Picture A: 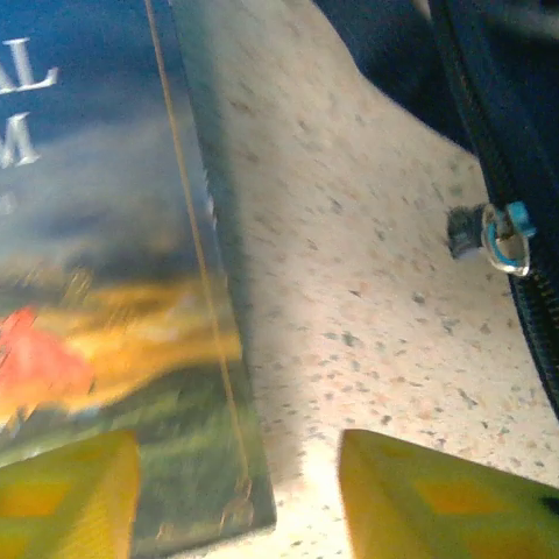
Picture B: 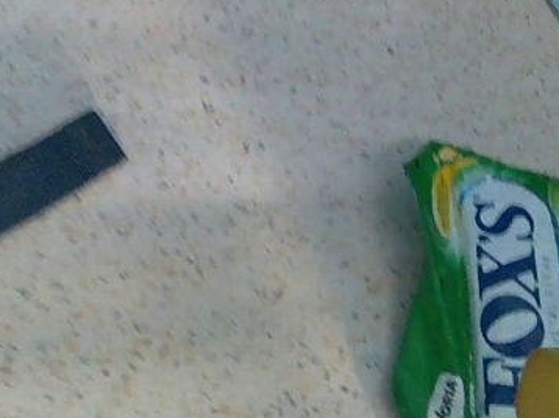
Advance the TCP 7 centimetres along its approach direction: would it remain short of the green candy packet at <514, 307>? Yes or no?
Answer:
yes
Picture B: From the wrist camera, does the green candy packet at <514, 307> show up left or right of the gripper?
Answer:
right
